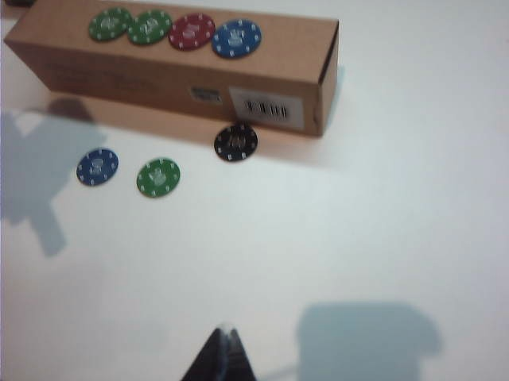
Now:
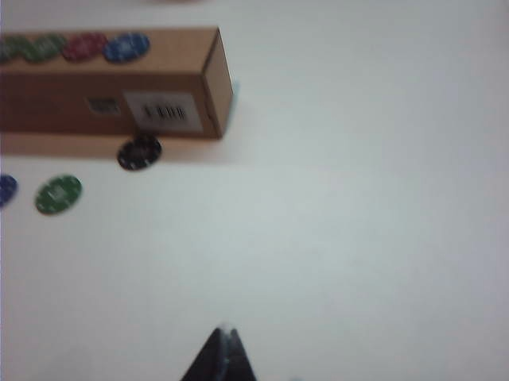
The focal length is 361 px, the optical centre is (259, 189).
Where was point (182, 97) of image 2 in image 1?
[290, 100]
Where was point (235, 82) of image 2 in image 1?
[340, 69]
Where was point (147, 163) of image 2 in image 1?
[243, 156]
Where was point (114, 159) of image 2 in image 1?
[211, 147]
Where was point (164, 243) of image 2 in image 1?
[260, 248]
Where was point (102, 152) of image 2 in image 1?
[200, 137]
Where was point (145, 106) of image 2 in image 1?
[248, 101]
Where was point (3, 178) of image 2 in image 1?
[105, 152]
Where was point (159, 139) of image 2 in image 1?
[255, 129]
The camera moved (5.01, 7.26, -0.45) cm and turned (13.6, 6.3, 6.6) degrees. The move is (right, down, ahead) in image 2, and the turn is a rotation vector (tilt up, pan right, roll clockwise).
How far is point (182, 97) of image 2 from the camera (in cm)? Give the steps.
Match in image 1: (290, 100)
Lens distortion: small
Corrected for the turn = (290, 100) rotated by (-13.6, -6.3, -6.6) degrees = (245, 187)
Parallax in y = 187 − 97 = 90 px
Pixels from centre = 187 − 189 = -2 px
Depth = (focal length × move down − pixels from centre × move ahead) ÷ parallax = (361 × 7.26 − (-2) × (-0.45)) ÷ 90 = (2620.86 − 0.9) ÷ 90 = 2619.96 ÷ 90 = 29.1 cm
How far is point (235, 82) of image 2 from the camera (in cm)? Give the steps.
Match in image 1: (340, 69)
Lens distortion: small
Corrected for the turn = (340, 69) rotated by (-13.6, -6.3, -6.6) degrees = (288, 154)
Parallax in y = 154 − 82 = 72 px
Pixels from centre = 154 − 189 = -35 px
Depth = (focal length × move down − pixels from centre × move ahead) ÷ parallax = (361 × 7.26 − (-35) × (-0.45)) ÷ 72 = (2620.86 − 15.75) ÷ 72 = 2605.11 ÷ 72 = 36.2 cm
